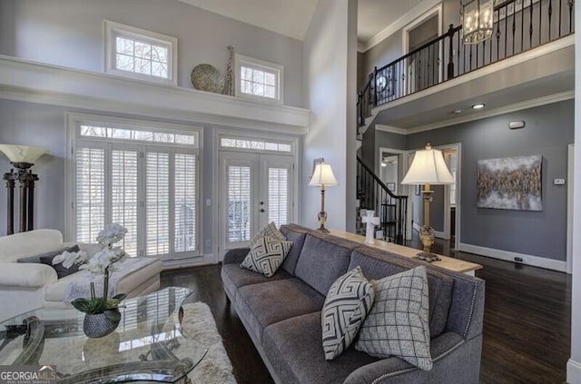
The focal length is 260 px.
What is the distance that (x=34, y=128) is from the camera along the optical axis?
3570 millimetres

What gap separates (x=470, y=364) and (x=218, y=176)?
4151mm

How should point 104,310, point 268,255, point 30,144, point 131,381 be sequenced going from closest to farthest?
1. point 131,381
2. point 104,310
3. point 268,255
4. point 30,144

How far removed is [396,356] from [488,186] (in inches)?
204

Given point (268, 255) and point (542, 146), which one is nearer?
point (268, 255)

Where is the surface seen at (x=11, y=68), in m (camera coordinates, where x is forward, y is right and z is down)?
(3.26, -3.45, -1.52)

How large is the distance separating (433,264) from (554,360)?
1.43 metres

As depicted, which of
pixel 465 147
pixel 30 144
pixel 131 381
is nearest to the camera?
pixel 131 381

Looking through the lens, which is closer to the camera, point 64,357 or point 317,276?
point 64,357

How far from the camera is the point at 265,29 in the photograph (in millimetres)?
5191

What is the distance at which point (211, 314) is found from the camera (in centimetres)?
271

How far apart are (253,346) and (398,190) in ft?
21.0

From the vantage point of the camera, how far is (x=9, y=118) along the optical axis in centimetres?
348

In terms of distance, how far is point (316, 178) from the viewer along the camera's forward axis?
127 inches

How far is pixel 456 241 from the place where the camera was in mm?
5660

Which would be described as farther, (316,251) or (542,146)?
(542,146)

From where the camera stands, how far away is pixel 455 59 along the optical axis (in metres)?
5.61

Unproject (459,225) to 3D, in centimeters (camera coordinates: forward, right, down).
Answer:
(560, 359, 71)

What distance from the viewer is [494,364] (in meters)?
2.00

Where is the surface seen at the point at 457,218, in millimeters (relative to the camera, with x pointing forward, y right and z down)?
(5641, 3580, 563)

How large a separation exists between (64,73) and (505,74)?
6003 mm

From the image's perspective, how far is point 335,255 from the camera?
2131mm

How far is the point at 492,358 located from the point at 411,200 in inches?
200
